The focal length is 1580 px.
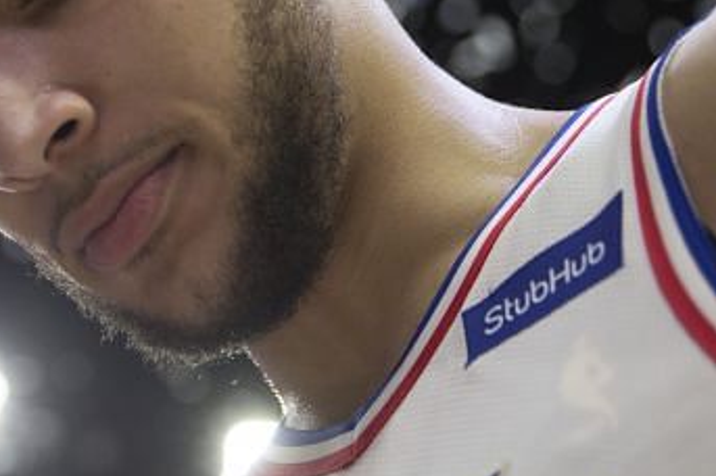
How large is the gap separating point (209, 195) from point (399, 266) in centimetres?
12

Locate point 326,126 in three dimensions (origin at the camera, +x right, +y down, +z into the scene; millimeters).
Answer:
(-19, -67, 949)

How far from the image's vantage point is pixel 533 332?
796mm

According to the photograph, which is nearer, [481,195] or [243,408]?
[481,195]

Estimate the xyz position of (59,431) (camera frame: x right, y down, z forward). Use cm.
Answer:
(-67, 43, 352)

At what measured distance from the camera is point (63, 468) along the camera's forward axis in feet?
11.6

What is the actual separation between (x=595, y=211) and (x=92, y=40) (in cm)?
31

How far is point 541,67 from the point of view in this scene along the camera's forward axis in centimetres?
297

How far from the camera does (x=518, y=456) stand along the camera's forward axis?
768 mm

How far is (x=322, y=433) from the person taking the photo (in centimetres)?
100

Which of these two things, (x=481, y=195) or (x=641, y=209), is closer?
(x=641, y=209)

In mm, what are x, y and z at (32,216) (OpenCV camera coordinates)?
(-199, -13, 955)

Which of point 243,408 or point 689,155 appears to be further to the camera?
point 243,408

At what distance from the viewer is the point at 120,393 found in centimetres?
351

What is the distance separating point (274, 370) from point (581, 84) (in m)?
2.03

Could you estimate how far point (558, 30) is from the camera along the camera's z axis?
292cm

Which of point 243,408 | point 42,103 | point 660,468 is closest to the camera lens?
point 660,468

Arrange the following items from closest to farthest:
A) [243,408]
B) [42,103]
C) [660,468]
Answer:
1. [660,468]
2. [42,103]
3. [243,408]

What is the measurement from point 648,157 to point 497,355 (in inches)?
5.4

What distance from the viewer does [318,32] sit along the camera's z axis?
3.18ft

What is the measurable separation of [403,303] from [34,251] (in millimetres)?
248

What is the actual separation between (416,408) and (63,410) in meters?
2.74

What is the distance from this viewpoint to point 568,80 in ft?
9.75
